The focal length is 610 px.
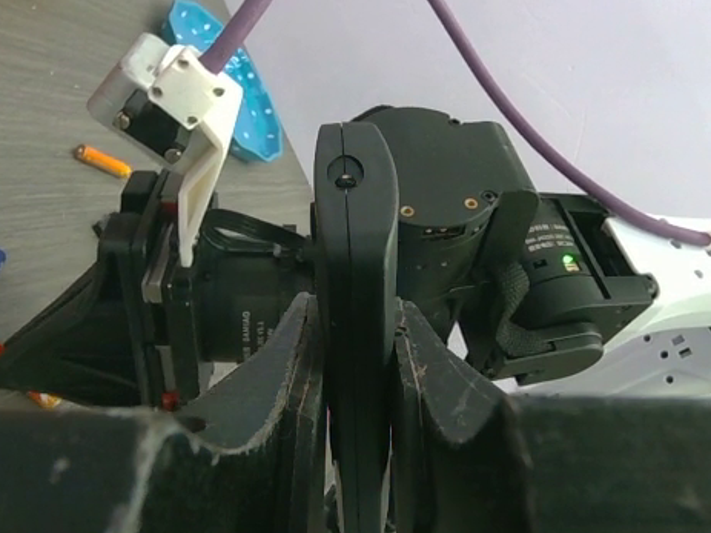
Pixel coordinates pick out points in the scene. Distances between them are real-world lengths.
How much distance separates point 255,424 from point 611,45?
32.45 inches

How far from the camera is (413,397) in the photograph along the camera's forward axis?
0.085 m

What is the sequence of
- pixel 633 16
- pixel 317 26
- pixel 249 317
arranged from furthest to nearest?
pixel 317 26 → pixel 633 16 → pixel 249 317

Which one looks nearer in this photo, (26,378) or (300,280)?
(300,280)

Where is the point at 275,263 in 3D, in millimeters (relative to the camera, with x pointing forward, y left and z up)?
(256, 34, 2)

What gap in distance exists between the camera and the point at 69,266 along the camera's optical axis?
35.9 cm

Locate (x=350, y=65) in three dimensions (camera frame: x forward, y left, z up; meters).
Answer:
(0.839, 0.007, 0.284)

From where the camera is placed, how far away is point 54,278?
34.4 cm

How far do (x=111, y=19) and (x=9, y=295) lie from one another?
0.320 m

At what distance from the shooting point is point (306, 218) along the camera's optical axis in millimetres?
768

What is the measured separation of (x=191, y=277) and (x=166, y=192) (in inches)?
1.48

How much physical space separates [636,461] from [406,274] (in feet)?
0.580

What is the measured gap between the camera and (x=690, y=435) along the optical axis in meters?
0.033

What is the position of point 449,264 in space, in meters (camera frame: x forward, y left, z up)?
(0.211, -0.033, 0.001)

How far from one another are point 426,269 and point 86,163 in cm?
29.8

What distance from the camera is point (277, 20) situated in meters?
0.859

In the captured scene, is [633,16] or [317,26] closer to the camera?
[633,16]

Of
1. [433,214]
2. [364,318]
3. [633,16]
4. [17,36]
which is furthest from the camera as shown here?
[633,16]

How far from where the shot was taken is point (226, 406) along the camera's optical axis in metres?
0.080

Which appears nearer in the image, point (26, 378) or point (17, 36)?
point (26, 378)

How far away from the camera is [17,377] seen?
277mm

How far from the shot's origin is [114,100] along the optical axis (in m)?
0.193

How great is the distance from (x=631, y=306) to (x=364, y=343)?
20.5 centimetres
